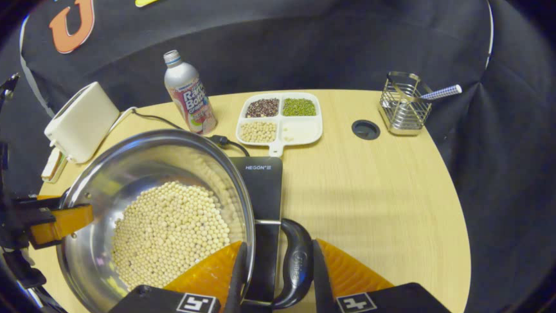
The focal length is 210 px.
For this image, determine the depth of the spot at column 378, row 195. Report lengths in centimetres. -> 27.1 centimetres.
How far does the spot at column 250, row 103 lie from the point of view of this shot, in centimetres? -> 45.1 centimetres.
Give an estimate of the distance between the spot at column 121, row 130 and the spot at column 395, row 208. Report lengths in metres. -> 0.701 metres.
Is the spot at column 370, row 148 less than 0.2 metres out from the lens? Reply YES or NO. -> NO.
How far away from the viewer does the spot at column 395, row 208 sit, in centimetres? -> 25.2 centimetres.
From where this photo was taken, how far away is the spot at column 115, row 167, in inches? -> 8.2 inches.
